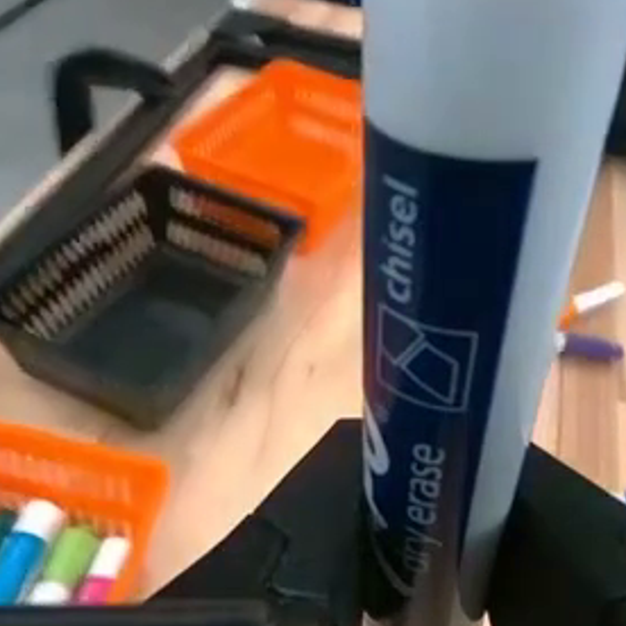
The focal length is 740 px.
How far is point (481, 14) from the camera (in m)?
0.043
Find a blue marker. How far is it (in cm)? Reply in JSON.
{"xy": [41, 515], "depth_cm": 30.6}
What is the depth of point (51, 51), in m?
2.420
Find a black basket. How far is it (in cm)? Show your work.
Pixel: (121, 311)
Edge pixels: (51, 383), (237, 197)
Size in the image = √((237 - 51)² + (383 - 197)²) = 263 px
Real size ≈ 15.2 cm
Distance from the camera = focal length · real size / size in the image = 740 · 15.2 / 263 = 42.8 cm
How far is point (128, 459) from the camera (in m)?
0.294
